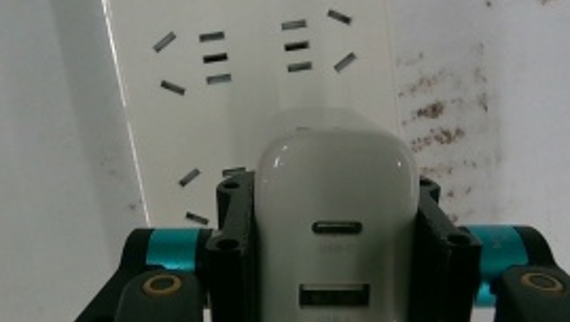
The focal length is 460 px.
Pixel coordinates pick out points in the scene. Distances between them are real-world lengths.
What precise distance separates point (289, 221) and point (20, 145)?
12.8 centimetres

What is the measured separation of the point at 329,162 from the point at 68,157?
122 mm

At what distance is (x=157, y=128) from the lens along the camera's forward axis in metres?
0.143

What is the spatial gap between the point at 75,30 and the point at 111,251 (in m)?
0.082

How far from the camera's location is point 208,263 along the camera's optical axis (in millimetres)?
77

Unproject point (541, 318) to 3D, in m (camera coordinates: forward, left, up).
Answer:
(0.062, -0.035, -0.022)

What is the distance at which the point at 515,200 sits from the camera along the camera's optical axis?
0.614ft

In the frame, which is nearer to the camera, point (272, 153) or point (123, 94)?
point (272, 153)

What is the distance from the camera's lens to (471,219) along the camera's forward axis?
186mm

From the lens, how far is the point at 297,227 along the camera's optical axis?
0.087 meters

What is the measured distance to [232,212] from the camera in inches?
3.53

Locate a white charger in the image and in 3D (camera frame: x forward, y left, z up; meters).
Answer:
[337,278], at (0.089, -0.010, -0.023)

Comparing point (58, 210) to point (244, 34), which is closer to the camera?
point (244, 34)

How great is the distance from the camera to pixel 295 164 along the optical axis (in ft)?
0.280

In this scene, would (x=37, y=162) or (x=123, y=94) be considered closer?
(x=123, y=94)

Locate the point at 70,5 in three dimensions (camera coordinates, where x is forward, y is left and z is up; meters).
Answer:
(0.163, 0.076, 0.055)

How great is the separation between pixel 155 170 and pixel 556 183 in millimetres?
157

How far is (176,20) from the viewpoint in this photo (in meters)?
0.140
